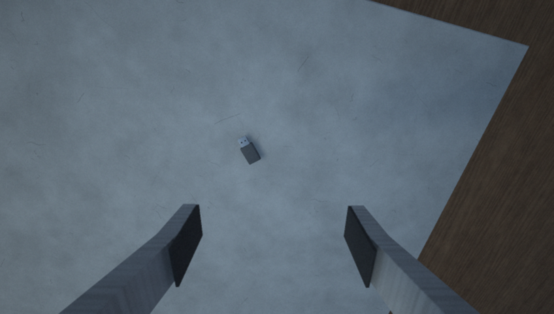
Between the USB stick @ (249, 150) and the surface at (128, 135), my fingertips are closest to the USB stick @ (249, 150).
Your fingertips get to the surface at (332, 241) if you move the hand 9.0 cm to the right, 16.7 cm down and 17.4 cm forward.
The surface at (272, 99) sits 27.5 cm from the camera.
Pointing the fingers straight at the surface at (272, 99) calls for a shift of 0.2 cm to the left and 4.9 cm up.
